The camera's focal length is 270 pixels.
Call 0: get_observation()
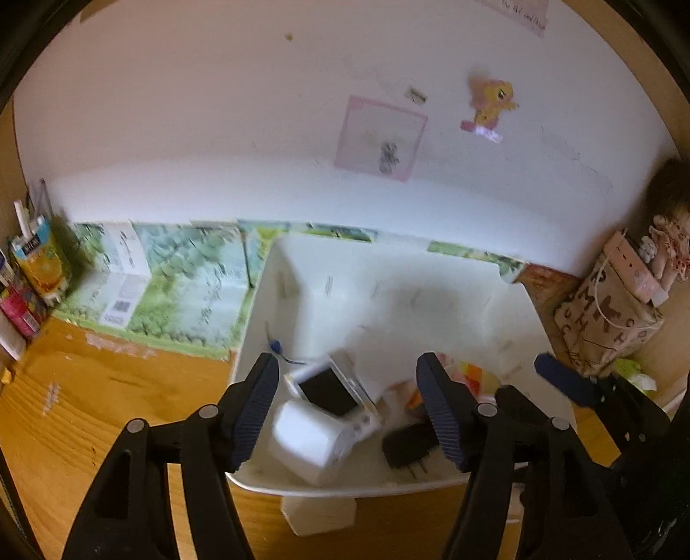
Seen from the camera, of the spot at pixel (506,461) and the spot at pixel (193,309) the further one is the spot at pixel (193,309).
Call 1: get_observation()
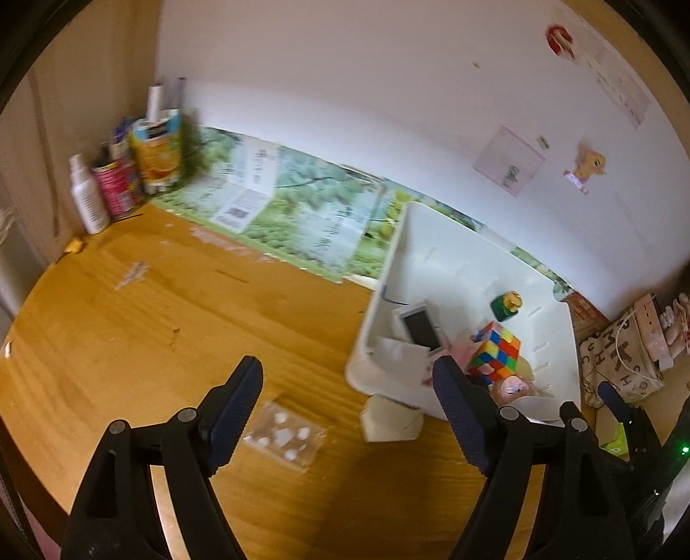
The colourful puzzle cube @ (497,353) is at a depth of 27.3 centimetres.
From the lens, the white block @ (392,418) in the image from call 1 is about 23.5 centimetres away.
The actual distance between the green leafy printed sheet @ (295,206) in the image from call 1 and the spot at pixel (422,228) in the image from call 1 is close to 19.7 centimetres.
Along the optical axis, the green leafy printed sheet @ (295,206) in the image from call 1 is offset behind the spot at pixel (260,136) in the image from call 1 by 7.3 centimetres.
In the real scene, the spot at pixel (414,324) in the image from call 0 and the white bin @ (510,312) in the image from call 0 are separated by 13.6 centimetres, point to point.
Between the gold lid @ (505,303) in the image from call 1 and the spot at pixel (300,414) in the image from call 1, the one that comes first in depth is the spot at pixel (300,414) in the image from call 1.
